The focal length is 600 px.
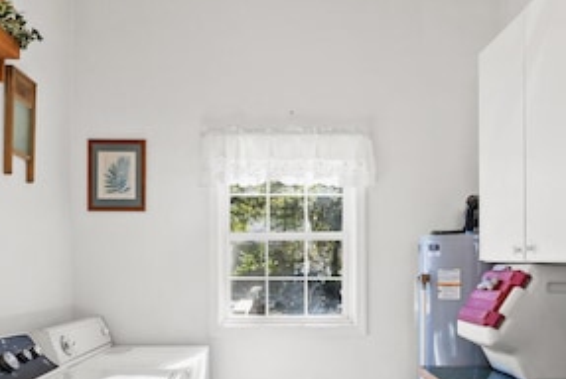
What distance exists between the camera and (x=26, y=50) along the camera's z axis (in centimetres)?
280

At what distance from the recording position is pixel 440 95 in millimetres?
3400

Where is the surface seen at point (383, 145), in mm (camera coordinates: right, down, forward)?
(562, -237, 3364)

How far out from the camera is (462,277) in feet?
9.46

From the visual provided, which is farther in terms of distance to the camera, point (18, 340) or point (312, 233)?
point (312, 233)

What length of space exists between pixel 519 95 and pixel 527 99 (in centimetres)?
7

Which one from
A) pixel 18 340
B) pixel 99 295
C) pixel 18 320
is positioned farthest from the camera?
pixel 99 295

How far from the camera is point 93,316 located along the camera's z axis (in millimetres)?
3187

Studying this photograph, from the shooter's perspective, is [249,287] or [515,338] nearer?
[515,338]

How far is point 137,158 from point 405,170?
1494 millimetres

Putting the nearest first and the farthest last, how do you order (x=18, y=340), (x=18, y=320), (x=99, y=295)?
(x=18, y=340)
(x=18, y=320)
(x=99, y=295)

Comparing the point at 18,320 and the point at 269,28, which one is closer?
the point at 18,320

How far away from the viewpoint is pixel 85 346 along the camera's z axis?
2745 mm

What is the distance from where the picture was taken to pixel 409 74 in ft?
11.2

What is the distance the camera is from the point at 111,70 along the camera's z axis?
11.1 feet

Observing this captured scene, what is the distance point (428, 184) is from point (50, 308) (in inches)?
83.1

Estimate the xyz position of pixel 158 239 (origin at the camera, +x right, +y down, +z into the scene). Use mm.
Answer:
(-691, 288, 3303)

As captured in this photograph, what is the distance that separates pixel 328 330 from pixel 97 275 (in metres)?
1.31

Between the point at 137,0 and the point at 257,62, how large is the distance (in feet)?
2.46

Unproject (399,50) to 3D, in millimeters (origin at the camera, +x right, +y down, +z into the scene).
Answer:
(650, -763, 3419)

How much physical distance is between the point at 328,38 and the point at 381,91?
1.38 feet

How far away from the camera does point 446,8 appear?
11.3 ft

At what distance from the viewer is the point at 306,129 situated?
3344 mm
